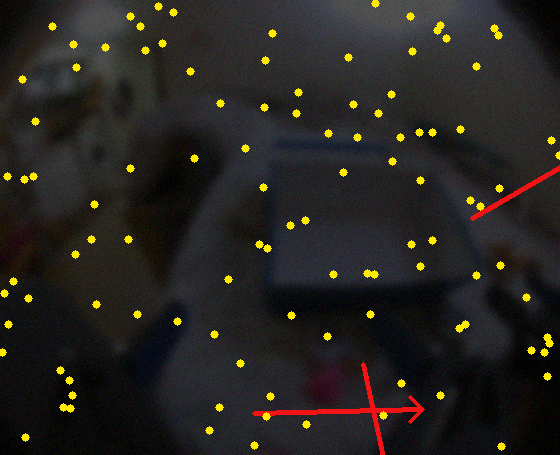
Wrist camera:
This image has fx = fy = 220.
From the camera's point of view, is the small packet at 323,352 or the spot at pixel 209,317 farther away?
the spot at pixel 209,317

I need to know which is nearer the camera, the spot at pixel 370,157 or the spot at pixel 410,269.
The spot at pixel 410,269, by the look of it.

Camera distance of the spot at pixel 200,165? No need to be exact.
It's about 0.59 metres away.

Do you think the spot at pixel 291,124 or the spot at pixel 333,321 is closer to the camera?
That's the spot at pixel 333,321.

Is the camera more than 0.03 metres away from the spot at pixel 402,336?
yes

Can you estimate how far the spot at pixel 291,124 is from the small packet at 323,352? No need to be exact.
Close to 1.43 metres.

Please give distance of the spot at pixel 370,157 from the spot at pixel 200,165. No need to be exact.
Just about 0.51 metres.

